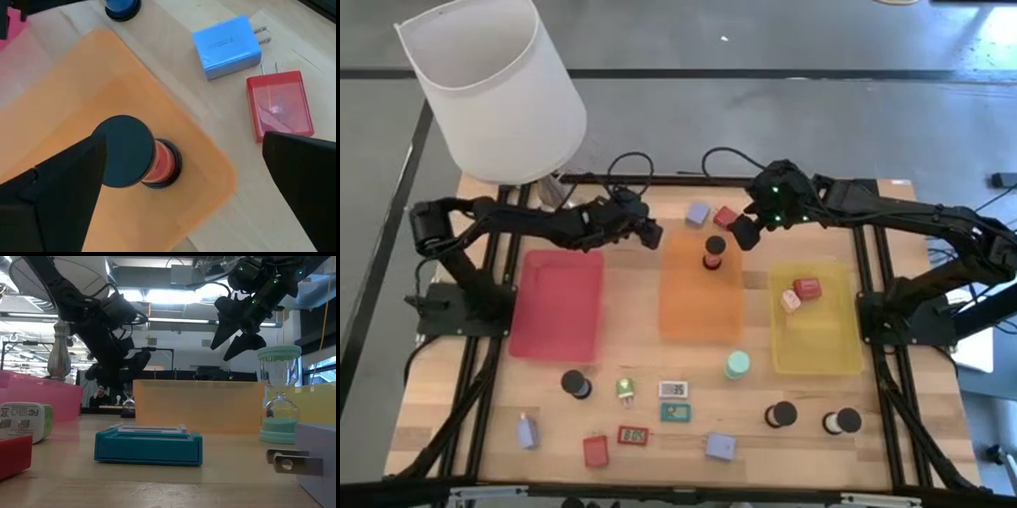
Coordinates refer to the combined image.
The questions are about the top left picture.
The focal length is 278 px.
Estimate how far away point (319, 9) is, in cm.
27.3
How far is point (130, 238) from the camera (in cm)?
25.3
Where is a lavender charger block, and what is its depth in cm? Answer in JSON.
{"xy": [226, 46], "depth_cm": 26.2}
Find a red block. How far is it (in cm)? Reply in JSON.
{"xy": [278, 103], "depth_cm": 23.3}
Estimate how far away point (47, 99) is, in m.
0.329
